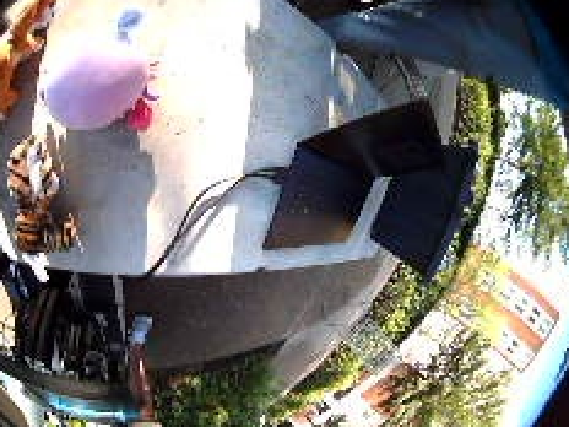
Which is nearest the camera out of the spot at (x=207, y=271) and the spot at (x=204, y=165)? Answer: spot at (x=204, y=165)
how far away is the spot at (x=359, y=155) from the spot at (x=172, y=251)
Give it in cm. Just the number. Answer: 42.5
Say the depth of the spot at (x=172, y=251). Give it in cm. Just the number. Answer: 29.9
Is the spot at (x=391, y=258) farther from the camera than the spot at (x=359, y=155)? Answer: Yes
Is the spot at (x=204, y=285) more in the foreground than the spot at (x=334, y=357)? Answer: Yes
